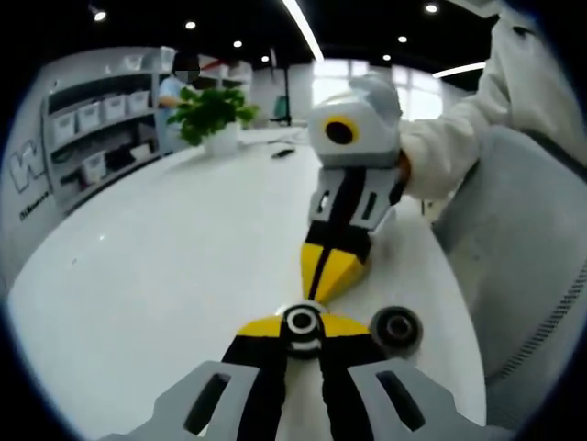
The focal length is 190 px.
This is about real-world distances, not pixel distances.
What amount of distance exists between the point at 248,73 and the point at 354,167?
4.72 meters

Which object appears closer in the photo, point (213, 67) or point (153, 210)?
point (153, 210)

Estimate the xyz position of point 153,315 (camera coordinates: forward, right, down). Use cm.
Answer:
(13.1, -13.5, 8.4)

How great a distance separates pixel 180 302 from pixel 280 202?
21.2 cm

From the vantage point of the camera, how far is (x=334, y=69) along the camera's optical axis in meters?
3.58

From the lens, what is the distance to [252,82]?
3.85m

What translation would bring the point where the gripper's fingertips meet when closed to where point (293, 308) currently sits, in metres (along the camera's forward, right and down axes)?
(0.011, -0.007, -0.002)

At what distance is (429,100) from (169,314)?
5631mm

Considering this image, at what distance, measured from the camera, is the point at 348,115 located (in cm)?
11.2

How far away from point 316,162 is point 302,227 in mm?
324

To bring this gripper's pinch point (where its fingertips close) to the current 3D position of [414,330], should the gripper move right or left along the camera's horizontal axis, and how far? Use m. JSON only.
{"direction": "right", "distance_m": 0.076}

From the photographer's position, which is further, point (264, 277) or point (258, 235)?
point (258, 235)

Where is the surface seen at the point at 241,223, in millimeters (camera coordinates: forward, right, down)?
(260, -78, -3)

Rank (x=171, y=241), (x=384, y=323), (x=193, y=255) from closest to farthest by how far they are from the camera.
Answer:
(x=384, y=323), (x=193, y=255), (x=171, y=241)

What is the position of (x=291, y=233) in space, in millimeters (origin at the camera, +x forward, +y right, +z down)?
(237, -9, 10)

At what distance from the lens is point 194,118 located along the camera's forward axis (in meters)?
0.55

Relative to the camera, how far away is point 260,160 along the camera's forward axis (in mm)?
573

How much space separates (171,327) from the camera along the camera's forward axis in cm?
12.4

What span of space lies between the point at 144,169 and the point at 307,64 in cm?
480.4

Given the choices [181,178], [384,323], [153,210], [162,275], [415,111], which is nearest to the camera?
[384,323]

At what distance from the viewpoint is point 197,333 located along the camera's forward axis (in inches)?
4.89

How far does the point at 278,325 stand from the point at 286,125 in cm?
211.2

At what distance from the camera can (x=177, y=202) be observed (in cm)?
34.0

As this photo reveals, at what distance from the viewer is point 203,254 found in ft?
0.68

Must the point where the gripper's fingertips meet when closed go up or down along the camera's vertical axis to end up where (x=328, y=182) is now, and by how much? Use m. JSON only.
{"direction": "up", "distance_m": 0.099}

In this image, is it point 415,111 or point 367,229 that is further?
point 415,111

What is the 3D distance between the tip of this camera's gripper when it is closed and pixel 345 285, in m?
0.05
